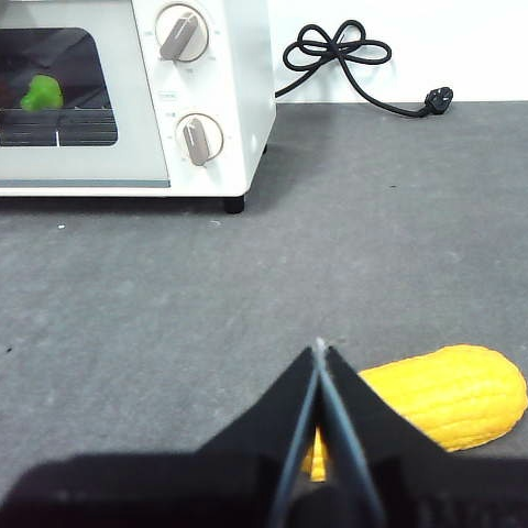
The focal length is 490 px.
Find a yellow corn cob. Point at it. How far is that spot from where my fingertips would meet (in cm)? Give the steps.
Where the fingertips would meet: pixel (325, 381), depth ≈ 12.3 cm
Yellow corn cob: pixel (443, 397), depth ≈ 22.4 cm
Ahead = object depth - fingertip depth = 22.4 - 12.3 = 10.1 cm
Right of the fingertips ≈ 5.4 cm
Down from the fingertips ≈ 3.1 cm
Straight-line distance = sqrt(ahead^2 + right^2 + down^2) = sqrt(10.1^2 + 5.4^2 + 3.1^2) = 11.9 cm
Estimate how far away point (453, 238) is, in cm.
41.1
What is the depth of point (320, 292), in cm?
35.2
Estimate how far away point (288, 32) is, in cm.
68.7
